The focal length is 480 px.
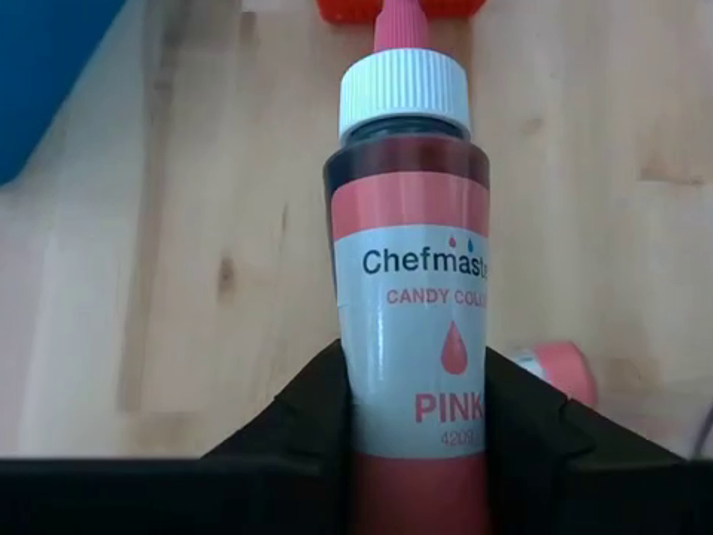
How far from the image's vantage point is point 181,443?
0.210 metres

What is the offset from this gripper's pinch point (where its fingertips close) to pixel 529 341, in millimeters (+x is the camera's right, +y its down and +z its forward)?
(68, 14, 110)

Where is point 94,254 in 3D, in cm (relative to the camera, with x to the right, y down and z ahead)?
(-12.7, -0.6, 23.4)

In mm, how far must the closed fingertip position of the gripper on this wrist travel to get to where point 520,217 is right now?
160

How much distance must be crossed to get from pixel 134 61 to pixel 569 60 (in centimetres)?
24.5

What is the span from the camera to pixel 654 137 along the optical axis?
0.259 metres

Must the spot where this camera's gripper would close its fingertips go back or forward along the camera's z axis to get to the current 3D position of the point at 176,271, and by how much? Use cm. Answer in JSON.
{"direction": "forward", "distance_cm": 12.2}

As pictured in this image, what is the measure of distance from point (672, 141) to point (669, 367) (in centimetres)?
12.6

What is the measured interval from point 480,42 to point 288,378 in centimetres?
21.2

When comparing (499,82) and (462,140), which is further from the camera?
(499,82)

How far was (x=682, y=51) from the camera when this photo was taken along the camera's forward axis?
271mm

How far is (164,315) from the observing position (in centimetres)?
22.3

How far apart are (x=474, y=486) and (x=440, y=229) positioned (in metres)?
0.041

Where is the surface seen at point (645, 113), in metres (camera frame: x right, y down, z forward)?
(0.160, -0.085, 0.263)

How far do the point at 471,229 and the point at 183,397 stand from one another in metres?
0.177

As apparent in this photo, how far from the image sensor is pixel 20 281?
8.99 inches

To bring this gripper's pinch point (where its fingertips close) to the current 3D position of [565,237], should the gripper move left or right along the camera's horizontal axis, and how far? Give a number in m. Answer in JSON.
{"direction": "right", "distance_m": 0.093}

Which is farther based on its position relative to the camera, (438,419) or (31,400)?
(31,400)

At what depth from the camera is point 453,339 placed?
76 millimetres

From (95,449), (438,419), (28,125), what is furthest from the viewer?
(28,125)

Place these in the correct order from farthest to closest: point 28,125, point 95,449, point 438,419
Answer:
point 28,125, point 95,449, point 438,419

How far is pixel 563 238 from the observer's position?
9.45 inches

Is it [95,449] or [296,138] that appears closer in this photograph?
[95,449]

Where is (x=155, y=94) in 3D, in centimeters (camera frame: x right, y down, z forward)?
(-11.0, -9.5, 26.6)

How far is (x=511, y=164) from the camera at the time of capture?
0.255 metres

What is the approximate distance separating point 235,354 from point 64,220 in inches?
4.44

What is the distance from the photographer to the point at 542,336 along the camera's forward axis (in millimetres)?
221
